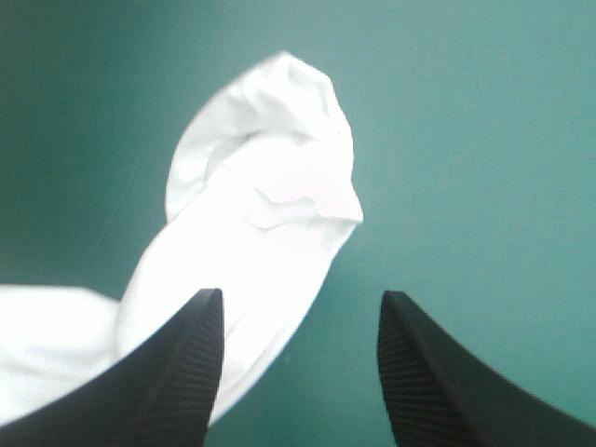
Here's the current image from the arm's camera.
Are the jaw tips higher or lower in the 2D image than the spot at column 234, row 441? higher
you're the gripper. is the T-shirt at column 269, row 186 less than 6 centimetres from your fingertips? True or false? false
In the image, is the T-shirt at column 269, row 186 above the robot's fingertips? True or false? true
